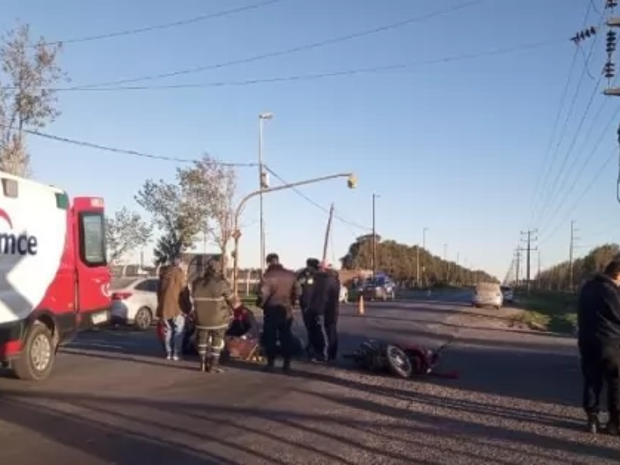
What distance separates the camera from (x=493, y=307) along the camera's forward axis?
1787 inches

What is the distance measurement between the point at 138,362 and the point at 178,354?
2.64ft

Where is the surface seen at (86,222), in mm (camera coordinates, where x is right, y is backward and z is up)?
(-3585, -12676, 154)

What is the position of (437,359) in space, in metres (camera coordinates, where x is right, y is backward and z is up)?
(2.08, -12.83, -2.07)

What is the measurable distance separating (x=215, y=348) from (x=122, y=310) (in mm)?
10700

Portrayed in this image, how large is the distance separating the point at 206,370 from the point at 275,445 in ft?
16.7

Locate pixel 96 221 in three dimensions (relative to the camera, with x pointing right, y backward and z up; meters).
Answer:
(-3.51, -13.03, 0.18)

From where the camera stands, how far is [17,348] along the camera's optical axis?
34.6ft

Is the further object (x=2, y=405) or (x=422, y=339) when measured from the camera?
(x=422, y=339)

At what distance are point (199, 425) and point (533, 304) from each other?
2362 inches

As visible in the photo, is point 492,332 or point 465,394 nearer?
point 465,394

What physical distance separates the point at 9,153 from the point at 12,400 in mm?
18411

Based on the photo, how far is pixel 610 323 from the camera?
7.94 meters

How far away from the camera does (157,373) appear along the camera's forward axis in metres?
12.1

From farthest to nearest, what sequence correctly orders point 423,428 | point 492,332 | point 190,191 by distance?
point 190,191 > point 492,332 > point 423,428

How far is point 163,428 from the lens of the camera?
26.5ft

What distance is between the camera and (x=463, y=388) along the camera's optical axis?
11177 mm

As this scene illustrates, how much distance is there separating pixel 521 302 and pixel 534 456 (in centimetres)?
6273

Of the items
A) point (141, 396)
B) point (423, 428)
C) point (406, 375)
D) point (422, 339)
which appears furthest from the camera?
point (422, 339)

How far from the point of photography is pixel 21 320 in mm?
10579

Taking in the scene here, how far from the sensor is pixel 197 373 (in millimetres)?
12115

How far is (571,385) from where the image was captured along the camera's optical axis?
11.7 metres
